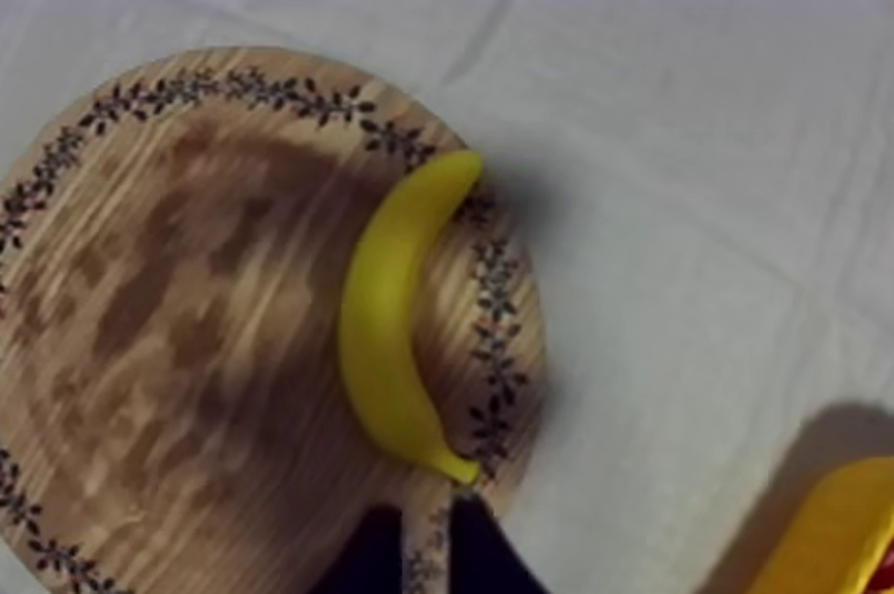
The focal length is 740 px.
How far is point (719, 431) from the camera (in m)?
0.36
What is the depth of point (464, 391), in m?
0.34
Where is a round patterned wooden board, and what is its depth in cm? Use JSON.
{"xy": [138, 341], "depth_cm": 33.8}
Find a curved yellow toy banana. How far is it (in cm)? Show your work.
Location: (393, 322)
Endpoints: (408, 461), (410, 173)
Span in the image = sqrt((410 - 408)^2 + (461 - 173)^2) = 288 px
Real span: about 12.8 cm
Depth = focal length * real span / span in the image = 740 * 12.8 / 288 = 32.9 cm
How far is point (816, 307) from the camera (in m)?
0.37
